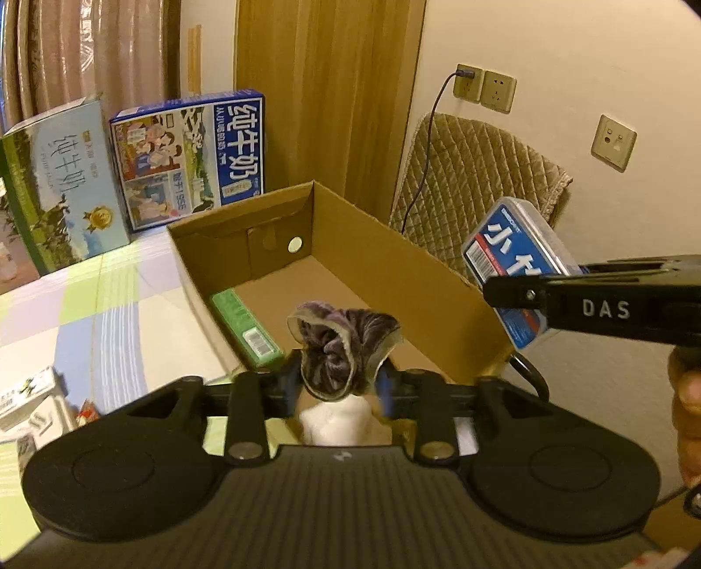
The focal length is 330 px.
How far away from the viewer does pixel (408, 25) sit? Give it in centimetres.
65.6 cm

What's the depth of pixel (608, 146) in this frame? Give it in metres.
0.441 m

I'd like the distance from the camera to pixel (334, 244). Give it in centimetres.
46.3 cm

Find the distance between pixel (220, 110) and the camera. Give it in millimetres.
482 mm

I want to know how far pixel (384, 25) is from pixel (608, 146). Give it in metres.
0.583 m

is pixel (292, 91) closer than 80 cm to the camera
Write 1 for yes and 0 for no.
1

